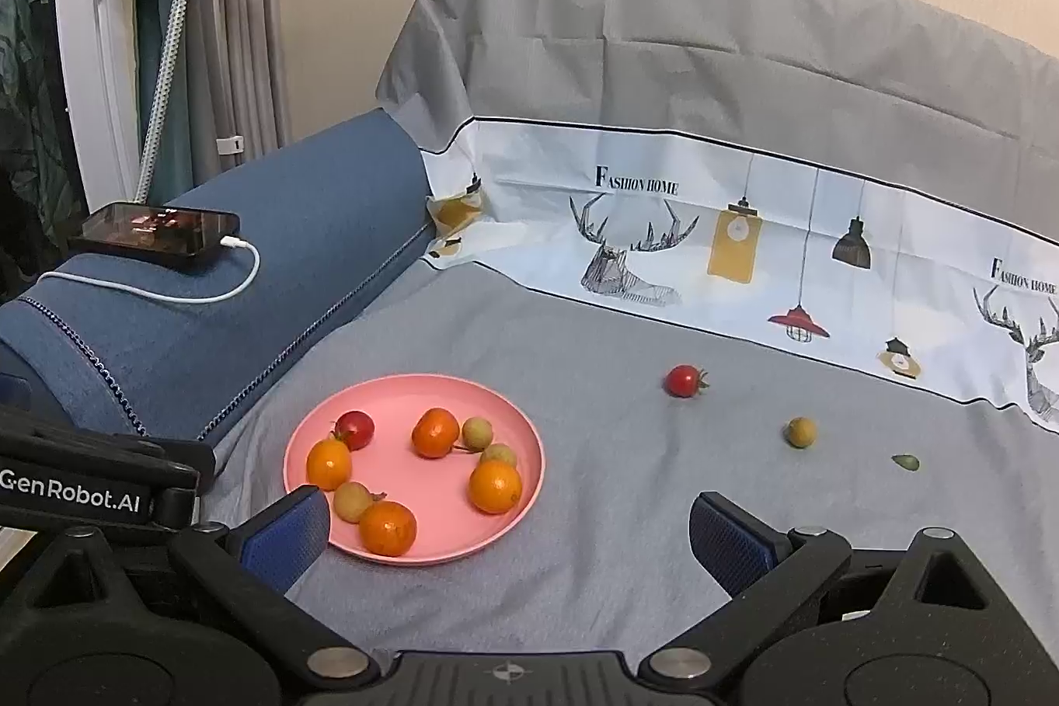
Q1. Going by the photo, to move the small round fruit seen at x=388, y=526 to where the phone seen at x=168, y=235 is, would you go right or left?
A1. left

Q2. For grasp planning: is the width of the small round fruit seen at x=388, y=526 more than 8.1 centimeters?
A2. no

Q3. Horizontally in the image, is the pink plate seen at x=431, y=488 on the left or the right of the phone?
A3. right

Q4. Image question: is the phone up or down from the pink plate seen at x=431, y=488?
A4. up

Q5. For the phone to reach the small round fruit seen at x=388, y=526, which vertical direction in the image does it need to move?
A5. down

